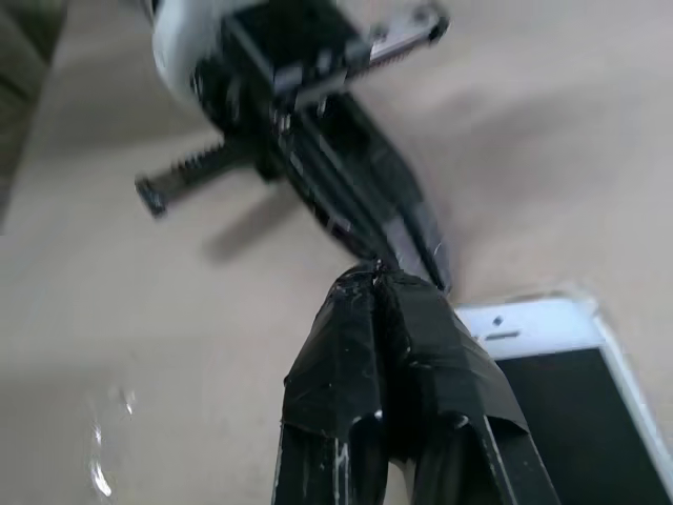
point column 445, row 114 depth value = 16.2 cm
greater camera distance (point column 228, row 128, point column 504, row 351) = point column 228, row 128
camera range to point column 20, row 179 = 20.7 cm
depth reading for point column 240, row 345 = 13.9 cm
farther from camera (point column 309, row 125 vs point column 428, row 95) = point column 428, row 95
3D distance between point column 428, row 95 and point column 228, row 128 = 8.2 cm
